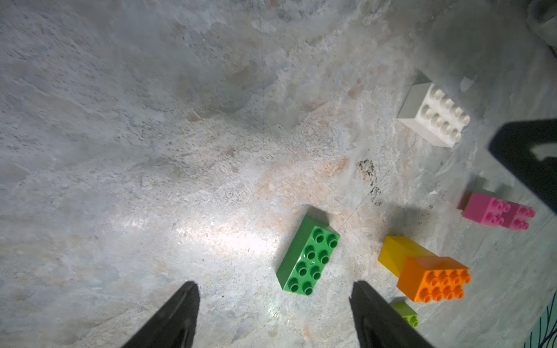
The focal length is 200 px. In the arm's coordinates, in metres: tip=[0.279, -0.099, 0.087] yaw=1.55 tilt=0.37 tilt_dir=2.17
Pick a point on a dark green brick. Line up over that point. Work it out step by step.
Dark green brick: pixel (316, 239)
Going straight down, the gripper lands at: (247, 216)
Offset right in the picture: about 0.055 m
Offset up in the picture: about -0.019 m
Picture right, in the arm's axes = (cos(yaw), sin(yaw)) = (cos(1.55), sin(1.55)) = (0.021, 1.000)
Picture up, in the arm's axes = (-sin(yaw), cos(yaw)) = (-1.000, 0.021)
Move = offset right * picture right + offset up * picture up = 0.055 * (0.021, 1.000) + (-0.019) * (-1.000, 0.021) = (0.020, 0.055) m
New position = tip + move = (0.279, -0.099) + (0.020, 0.055) = (0.299, -0.044) m
Length of the move = sqrt(0.020^2 + 0.055^2) = 0.059 m
Lined up to begin with (within 0.02 m)? 0.059 >= 0.02, so no
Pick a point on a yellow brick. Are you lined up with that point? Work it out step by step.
Yellow brick: pixel (401, 248)
Going straight down, the gripper lands at: (247, 216)
Offset right in the picture: about 0.164 m
Offset up in the picture: about -0.051 m
Picture right, in the arm's axes = (cos(yaw), sin(yaw)) = (cos(1.55), sin(1.55)) = (0.021, 1.000)
Picture up, in the arm's axes = (-sin(yaw), cos(yaw)) = (-1.000, 0.021)
Move = offset right * picture right + offset up * picture up = 0.164 * (0.021, 1.000) + (-0.051) * (-1.000, 0.021) = (0.054, 0.163) m
New position = tip + move = (0.279, -0.099) + (0.054, 0.163) = (0.333, 0.064) m
Length of the move = sqrt(0.054^2 + 0.163^2) = 0.172 m
Lined up (within 0.02 m)? 0.172 >= 0.02, so no
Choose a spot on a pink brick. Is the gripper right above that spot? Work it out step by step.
Pink brick: pixel (484, 209)
Going straight down, the gripper lands at: (247, 216)
Offset right in the picture: about 0.274 m
Offset up in the picture: about -0.018 m (measured in the arm's xy plane; from this camera angle, the point appears above the landing spot)
Picture right, in the arm's axes = (cos(yaw), sin(yaw)) = (cos(1.55), sin(1.55)) = (0.021, 1.000)
Picture up, in the arm's axes = (-sin(yaw), cos(yaw)) = (-1.000, 0.021)
Move = offset right * picture right + offset up * picture up = 0.274 * (0.021, 1.000) + (-0.018) * (-1.000, 0.021) = (0.024, 0.274) m
New position = tip + move = (0.279, -0.099) + (0.024, 0.274) = (0.303, 0.175) m
Length of the move = sqrt(0.024^2 + 0.274^2) = 0.275 m
Lined up (within 0.02 m)? 0.275 >= 0.02, so no
